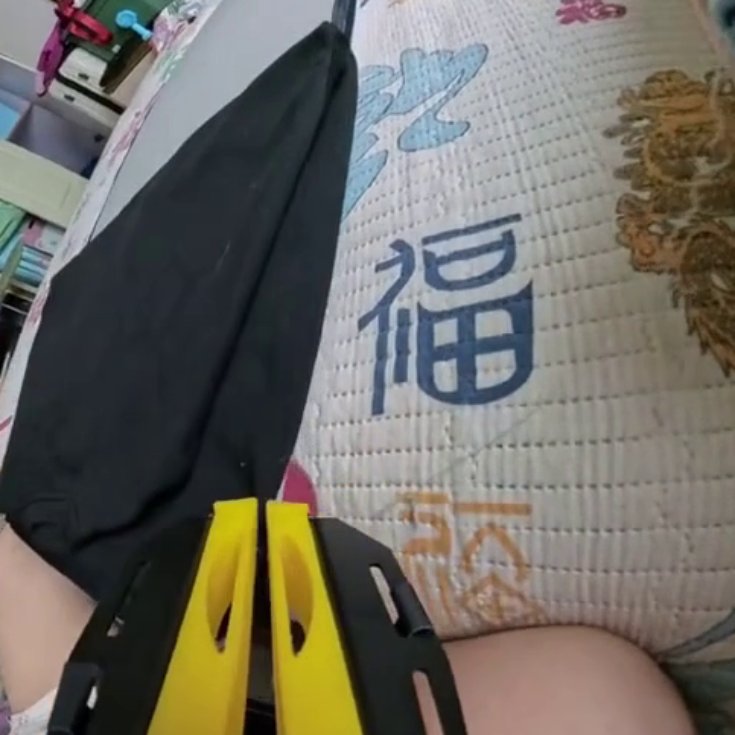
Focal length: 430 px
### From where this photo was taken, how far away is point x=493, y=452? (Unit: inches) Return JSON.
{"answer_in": 7.1}

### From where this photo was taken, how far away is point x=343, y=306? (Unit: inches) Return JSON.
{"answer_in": 10.2}

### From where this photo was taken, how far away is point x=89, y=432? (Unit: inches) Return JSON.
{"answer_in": 14.2}

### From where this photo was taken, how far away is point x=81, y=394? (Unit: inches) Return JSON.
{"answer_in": 16.2}

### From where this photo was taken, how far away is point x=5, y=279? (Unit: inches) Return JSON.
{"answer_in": 77.6}

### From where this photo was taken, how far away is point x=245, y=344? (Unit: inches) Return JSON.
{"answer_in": 10.5}

